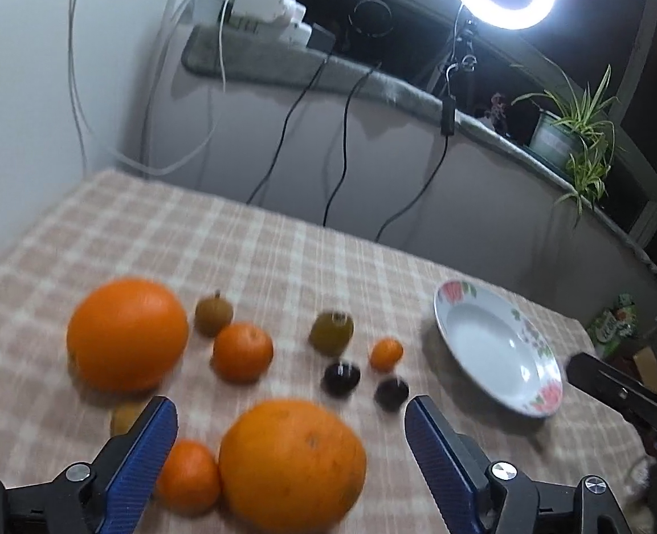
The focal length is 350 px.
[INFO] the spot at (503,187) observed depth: 59 cm
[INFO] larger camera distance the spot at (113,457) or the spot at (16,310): The spot at (16,310)
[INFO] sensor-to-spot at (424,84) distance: 56 cm
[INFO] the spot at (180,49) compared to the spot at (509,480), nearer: The spot at (509,480)
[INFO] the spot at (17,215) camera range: 22 cm
